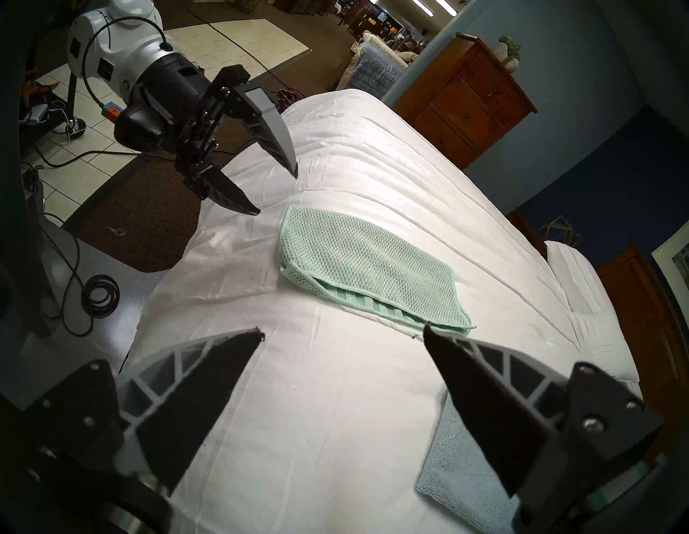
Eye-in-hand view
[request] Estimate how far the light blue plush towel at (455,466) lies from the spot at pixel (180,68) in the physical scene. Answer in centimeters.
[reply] 44.2 centimetres.
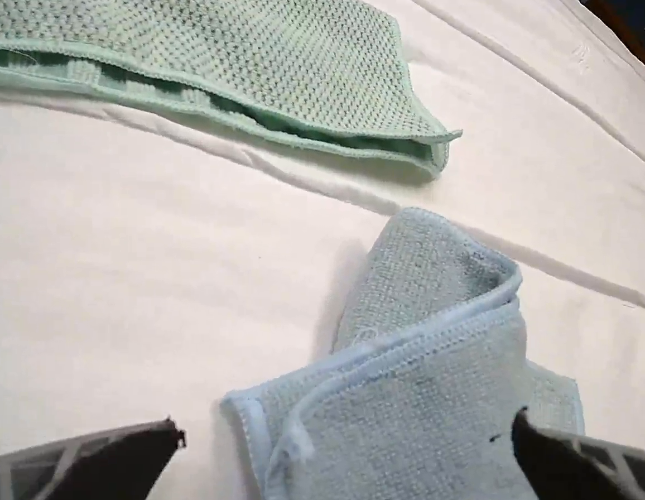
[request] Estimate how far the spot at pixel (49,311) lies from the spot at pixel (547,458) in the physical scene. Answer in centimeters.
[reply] 12.1 centimetres.
